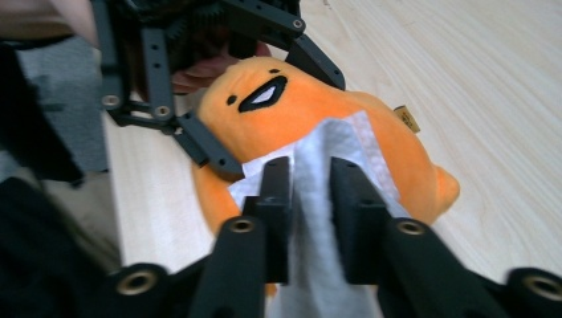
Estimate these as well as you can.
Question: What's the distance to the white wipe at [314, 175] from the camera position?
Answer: Approx. 9.1 cm.

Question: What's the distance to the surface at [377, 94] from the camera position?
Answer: Approx. 26.2 cm.

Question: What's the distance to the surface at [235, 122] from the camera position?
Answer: Approx. 13.2 cm.

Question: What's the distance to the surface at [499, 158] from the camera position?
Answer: Approx. 22.5 cm.

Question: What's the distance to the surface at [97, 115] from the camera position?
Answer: Approx. 114.1 cm.

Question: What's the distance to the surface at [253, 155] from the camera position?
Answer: Approx. 12.8 cm.

